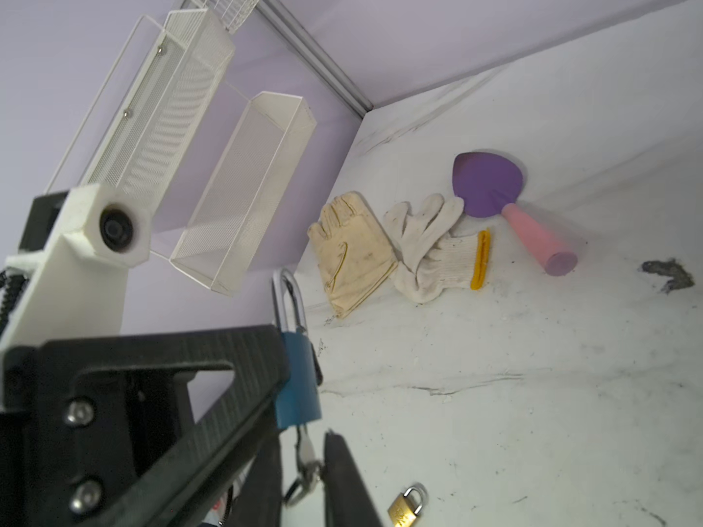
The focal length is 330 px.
the purple trowel near <488, 183> camera range	43.9 centimetres
depth to the blue padlock near <295, 381>	9.4 centimetres
viewer distance to pixel <399, 179>	57.7 centimetres
straight-line distance the blue padlock near <295, 381> to pixel <414, 426>	32.8 centimetres
pixel <655, 198>-pixel <414, 426> closer to camera	pixel <655, 198>
3D distance between pixel <399, 179> and the purple trowel near <488, 183>	16.8 centimetres
